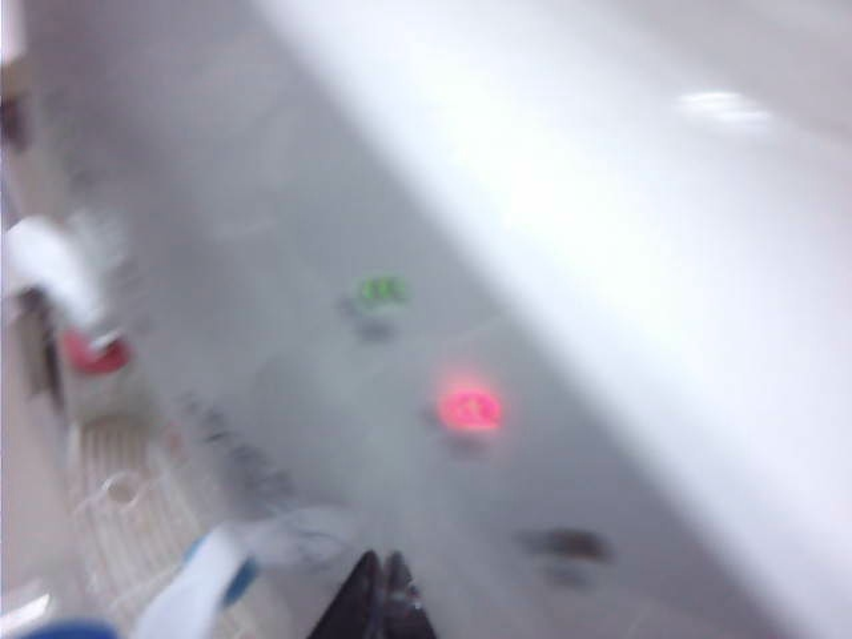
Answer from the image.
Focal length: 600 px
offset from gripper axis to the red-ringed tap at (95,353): 13 cm to the left, 5 cm down.
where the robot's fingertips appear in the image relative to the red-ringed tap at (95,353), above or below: Below.
